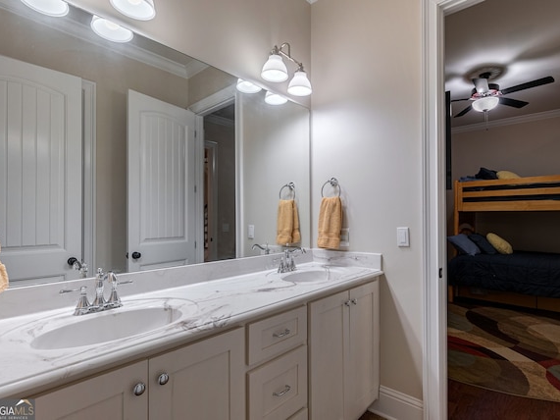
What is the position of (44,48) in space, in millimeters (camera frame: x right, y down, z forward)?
(-867, -595, 1186)

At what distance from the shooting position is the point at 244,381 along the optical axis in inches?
42.7

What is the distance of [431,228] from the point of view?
1.66 metres

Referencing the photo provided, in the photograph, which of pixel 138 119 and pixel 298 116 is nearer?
pixel 138 119

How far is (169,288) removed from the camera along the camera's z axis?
1.45m

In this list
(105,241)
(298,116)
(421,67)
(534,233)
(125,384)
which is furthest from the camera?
(534,233)

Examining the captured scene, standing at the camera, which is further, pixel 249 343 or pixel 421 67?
pixel 421 67

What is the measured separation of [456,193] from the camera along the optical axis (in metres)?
4.31

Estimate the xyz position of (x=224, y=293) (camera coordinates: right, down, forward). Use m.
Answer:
(-0.24, 0.36, 1.36)

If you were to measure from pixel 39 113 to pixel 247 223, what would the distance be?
1.12m

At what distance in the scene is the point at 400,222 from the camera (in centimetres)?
180

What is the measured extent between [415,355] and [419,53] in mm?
1679

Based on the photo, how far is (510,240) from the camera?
4.72 meters

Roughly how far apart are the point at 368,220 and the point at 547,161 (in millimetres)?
4209

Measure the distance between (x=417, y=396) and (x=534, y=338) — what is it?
1.95 m

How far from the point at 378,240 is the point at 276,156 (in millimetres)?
857

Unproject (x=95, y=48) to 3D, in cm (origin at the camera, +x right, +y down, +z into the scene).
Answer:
(-75, -66, 130)

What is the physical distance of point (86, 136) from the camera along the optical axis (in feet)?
4.19

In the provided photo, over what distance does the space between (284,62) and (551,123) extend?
4514mm

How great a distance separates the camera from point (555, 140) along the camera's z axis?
4.42 metres

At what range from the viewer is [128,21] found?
1371 millimetres

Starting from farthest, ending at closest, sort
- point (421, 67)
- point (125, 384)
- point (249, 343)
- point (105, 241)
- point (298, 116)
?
point (298, 116) → point (421, 67) → point (105, 241) → point (249, 343) → point (125, 384)

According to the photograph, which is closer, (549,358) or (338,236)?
(338,236)
